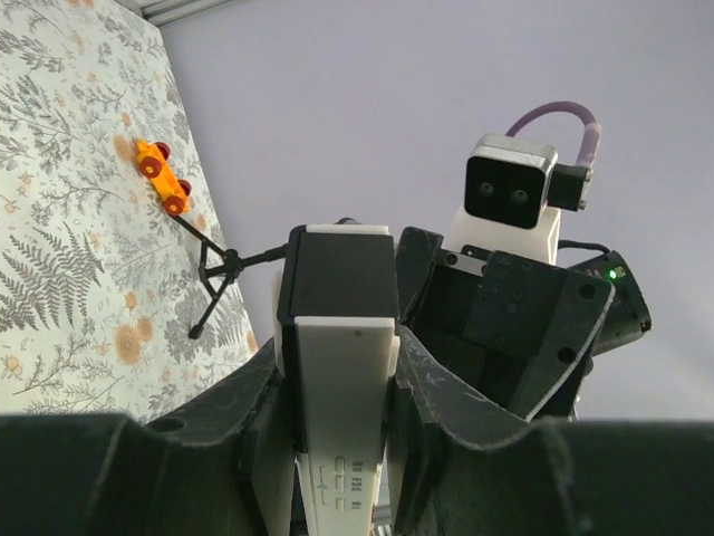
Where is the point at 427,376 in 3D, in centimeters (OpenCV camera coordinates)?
(1.4, 2.2, 9.7)

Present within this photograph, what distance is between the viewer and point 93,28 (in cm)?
63.4

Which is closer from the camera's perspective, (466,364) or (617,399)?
(466,364)

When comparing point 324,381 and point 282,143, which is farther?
point 282,143

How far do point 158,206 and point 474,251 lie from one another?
1.807 ft

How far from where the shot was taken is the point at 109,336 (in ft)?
1.69

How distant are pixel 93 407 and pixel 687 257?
36.24 inches

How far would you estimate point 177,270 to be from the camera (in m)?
0.69

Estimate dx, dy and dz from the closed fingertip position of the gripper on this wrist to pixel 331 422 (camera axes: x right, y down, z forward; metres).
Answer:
(-0.003, 0.017, -0.033)

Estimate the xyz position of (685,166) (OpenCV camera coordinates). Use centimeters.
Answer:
(55.5, -17.0, 80.6)

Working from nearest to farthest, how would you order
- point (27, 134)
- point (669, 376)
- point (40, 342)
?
point (40, 342), point (27, 134), point (669, 376)

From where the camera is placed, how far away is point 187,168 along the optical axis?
0.82 m

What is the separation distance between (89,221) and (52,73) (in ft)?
0.56

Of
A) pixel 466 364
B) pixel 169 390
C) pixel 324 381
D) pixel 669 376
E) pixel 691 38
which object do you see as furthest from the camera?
pixel 669 376

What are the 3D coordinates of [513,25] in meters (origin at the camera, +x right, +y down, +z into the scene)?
(0.265, -0.410, 0.810)

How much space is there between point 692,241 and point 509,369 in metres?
0.77

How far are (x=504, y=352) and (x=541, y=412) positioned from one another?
0.03m

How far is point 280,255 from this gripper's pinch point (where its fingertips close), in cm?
60.1

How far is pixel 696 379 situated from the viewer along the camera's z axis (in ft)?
2.82

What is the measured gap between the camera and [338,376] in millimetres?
105

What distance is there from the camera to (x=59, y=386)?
0.43 meters

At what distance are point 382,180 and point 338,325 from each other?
0.80 m

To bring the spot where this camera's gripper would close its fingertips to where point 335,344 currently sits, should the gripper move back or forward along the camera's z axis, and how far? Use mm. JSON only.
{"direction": "back", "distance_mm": 51}

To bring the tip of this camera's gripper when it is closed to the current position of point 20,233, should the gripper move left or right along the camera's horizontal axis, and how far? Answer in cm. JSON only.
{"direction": "left", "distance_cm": 30.3}

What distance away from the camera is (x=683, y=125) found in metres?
0.80

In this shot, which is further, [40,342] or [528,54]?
[528,54]

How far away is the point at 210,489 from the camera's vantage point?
50 mm
